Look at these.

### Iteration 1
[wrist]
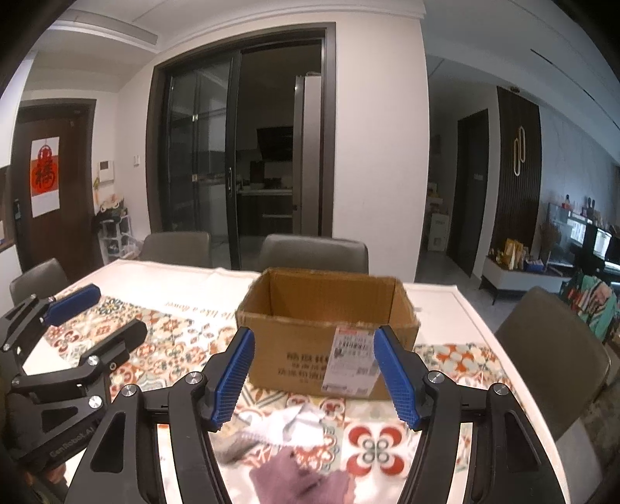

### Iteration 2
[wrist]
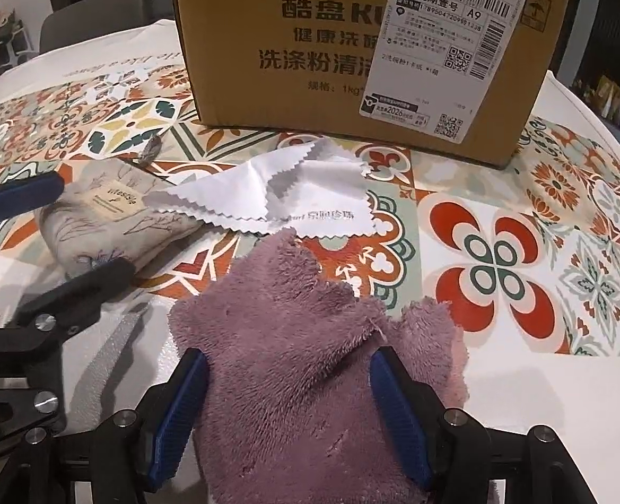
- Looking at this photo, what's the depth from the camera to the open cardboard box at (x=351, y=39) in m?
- 0.15 m.
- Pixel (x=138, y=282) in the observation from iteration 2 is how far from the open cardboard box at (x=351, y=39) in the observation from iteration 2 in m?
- 0.17 m.
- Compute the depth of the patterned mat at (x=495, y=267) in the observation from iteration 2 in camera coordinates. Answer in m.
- 0.16 m.
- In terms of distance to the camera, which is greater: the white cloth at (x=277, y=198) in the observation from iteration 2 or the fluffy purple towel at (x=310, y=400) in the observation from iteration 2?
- The white cloth.
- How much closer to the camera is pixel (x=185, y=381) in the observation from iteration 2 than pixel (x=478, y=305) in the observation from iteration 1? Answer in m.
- 1.79 m.
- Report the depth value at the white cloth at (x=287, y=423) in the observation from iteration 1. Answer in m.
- 0.28 m.
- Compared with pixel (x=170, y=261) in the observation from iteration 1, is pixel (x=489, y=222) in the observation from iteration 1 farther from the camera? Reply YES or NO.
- YES.
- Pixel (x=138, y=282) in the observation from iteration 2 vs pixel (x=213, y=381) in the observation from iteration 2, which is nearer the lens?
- Pixel (x=213, y=381) in the observation from iteration 2.
